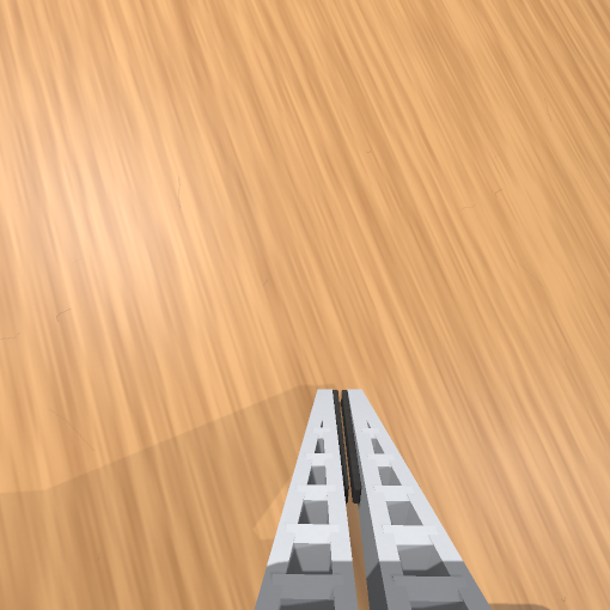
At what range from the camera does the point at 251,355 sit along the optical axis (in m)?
0.12

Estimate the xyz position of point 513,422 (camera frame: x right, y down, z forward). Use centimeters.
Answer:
(6.9, 3.9, 12.5)

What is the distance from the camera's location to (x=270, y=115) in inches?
5.45

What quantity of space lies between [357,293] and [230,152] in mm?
66

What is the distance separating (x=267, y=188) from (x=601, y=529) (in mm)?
156

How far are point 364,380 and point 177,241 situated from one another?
0.07 meters

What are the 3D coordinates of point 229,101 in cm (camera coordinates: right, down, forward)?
(-2.8, -7.4, 13.7)

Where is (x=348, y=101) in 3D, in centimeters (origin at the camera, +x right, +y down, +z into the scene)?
(1.7, -7.9, 14.6)

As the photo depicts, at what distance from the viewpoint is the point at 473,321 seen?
0.433 ft

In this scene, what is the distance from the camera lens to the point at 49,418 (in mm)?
101

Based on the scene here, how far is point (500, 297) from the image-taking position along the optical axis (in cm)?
13.6

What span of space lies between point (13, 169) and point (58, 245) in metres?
0.03

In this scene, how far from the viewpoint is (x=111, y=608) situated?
9.3cm

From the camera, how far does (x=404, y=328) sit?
127mm

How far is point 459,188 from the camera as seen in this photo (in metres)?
0.14

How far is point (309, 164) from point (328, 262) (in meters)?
0.04

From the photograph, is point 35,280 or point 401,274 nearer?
point 35,280

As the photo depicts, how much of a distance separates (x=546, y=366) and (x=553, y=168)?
8.3cm

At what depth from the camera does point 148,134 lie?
12.8 cm
